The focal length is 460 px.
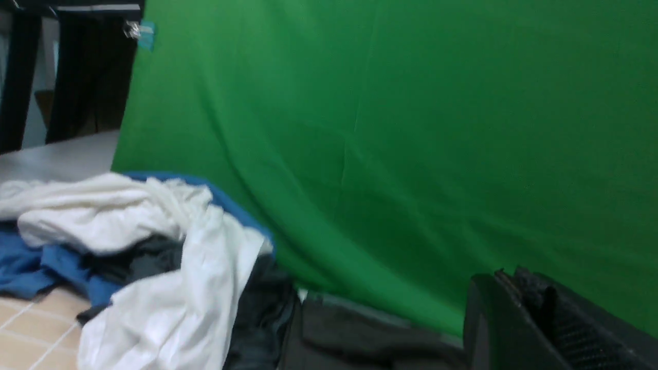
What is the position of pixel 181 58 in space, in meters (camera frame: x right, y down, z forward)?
(-0.199, -0.176, 0.622)

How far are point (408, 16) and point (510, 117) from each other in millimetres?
195

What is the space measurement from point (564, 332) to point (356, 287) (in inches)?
22.83

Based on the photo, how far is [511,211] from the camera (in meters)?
0.663

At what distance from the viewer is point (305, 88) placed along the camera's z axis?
62.8cm

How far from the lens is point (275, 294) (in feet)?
1.784

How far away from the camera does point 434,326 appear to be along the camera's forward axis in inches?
26.32

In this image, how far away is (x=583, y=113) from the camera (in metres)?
0.632

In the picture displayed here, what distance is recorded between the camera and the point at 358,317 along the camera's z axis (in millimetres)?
587

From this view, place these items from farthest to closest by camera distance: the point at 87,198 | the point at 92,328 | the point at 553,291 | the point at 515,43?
1. the point at 515,43
2. the point at 87,198
3. the point at 92,328
4. the point at 553,291

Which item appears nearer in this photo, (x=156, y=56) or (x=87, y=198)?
(x=87, y=198)

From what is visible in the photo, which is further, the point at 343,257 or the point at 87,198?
the point at 343,257

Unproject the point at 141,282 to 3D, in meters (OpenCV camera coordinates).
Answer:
(-0.179, 0.087, 0.441)

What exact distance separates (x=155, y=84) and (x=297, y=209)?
0.846 feet

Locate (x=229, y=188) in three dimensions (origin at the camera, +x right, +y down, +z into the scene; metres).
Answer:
(-0.142, -0.004, 0.652)

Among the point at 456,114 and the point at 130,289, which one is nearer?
the point at 130,289

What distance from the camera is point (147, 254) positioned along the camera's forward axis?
0.497 m

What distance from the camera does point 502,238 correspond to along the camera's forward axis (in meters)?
0.671

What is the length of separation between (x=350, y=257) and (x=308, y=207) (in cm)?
9.4

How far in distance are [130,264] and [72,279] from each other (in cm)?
5.6

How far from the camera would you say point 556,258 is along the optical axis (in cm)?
67.6

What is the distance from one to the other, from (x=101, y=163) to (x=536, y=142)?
2.501 feet

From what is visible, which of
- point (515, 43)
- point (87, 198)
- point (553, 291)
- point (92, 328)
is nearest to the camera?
point (553, 291)
